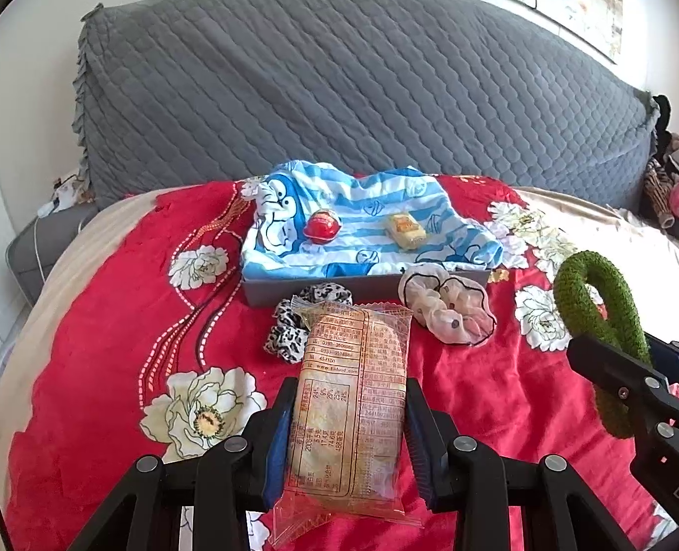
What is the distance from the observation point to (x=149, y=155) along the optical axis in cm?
61.8

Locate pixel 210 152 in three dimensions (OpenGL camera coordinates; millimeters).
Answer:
(-311, 304, -655)

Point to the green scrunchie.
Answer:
(601, 303)

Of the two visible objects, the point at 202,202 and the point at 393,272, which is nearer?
the point at 393,272

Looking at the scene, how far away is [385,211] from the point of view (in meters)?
0.507

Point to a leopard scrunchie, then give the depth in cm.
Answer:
(287,324), 30.1 cm

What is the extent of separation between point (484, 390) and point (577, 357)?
16.9 cm

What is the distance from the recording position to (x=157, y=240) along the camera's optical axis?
42.7cm

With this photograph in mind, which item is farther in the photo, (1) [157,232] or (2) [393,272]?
(1) [157,232]

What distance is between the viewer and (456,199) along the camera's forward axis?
1.861 ft

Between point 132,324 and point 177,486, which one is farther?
point 132,324

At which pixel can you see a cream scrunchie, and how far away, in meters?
(445, 309), 0.287 meters

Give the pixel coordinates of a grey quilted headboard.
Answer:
(358,90)

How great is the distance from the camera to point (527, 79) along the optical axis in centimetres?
63.3

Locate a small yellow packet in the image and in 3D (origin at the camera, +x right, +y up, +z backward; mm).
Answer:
(408, 230), at (98, 65, -426)

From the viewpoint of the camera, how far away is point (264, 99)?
619 mm

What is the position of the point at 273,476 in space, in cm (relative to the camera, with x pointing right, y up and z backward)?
(-1.9, -5.3, -6.8)

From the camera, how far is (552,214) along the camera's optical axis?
2.033ft

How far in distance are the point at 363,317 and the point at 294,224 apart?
1.269 ft

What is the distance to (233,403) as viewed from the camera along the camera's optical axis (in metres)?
0.254

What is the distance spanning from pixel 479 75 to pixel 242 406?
89.0 centimetres

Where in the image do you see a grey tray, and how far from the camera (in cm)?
(269, 291), 33.8 cm

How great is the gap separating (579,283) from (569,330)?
2.3cm
